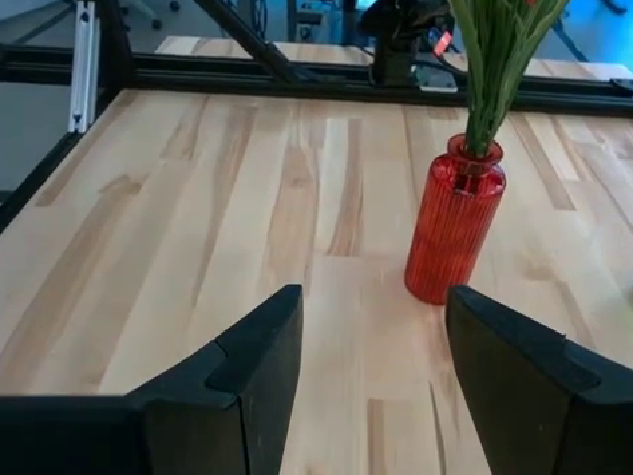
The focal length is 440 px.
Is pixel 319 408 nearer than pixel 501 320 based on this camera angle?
No

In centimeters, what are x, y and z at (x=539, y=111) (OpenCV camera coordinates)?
(30.3, -17.1, 56.2)

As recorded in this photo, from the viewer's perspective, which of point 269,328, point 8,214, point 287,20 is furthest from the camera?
point 287,20

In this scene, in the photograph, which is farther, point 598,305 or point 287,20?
point 287,20

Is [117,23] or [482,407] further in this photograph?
[117,23]

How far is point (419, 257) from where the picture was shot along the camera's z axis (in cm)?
32.3

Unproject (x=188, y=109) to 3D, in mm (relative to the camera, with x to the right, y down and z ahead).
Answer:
(-161, -162, 551)

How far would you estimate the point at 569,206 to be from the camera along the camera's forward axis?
1.397ft

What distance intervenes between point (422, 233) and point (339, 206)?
0.127 meters

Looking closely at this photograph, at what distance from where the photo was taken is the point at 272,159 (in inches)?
18.77

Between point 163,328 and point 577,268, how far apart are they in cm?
34.7

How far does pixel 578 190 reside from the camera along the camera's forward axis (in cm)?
44.3

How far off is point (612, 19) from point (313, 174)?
4004 mm

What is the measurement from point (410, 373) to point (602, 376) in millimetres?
252

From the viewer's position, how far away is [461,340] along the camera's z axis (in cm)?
9.4

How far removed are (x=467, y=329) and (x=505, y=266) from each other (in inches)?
12.12

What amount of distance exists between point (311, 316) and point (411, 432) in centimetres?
10.9

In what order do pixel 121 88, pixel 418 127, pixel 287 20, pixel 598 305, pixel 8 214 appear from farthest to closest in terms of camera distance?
pixel 287 20, pixel 121 88, pixel 418 127, pixel 8 214, pixel 598 305

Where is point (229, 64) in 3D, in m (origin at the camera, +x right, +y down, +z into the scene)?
(-0.120, -0.239, 0.603)

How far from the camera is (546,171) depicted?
0.466 m

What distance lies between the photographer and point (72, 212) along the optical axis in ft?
1.358

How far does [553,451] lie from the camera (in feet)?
0.201

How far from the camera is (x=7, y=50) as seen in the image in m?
0.613
